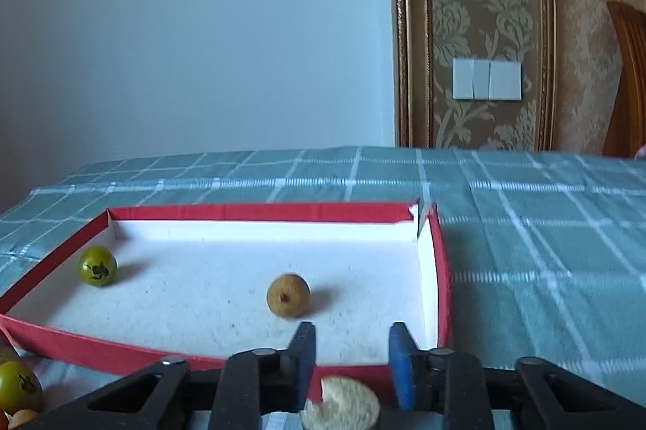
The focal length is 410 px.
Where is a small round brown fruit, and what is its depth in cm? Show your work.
Position in the image: (289, 293)
Opposite edges: (288, 273), (288, 318)
Apparent span = 318 - 273 = 45 px
Real span ~ 2.9 cm
Depth = focal length * real span / apparent span = 410 * 2.9 / 45 = 26.4 cm
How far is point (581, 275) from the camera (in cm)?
30.1
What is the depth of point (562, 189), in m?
0.478
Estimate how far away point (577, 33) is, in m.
0.876
